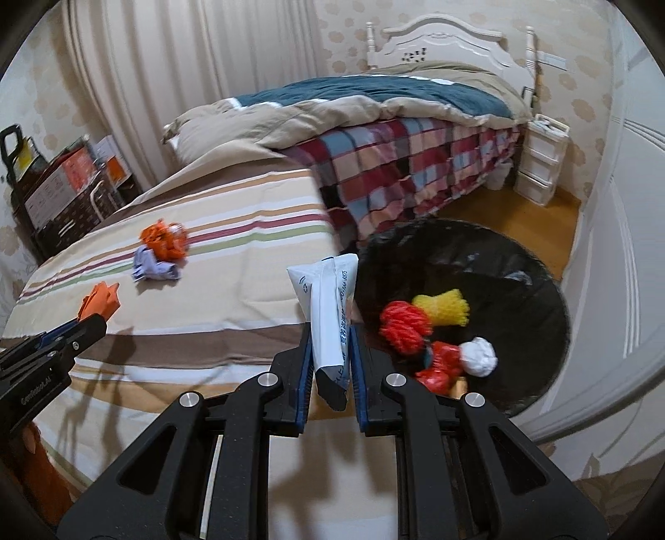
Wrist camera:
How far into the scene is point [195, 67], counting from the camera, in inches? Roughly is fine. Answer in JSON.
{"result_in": 49}
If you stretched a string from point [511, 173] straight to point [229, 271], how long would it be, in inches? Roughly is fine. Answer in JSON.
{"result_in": 75}
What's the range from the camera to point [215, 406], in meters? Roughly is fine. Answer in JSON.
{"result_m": 0.07}
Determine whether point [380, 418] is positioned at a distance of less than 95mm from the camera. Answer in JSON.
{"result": true}
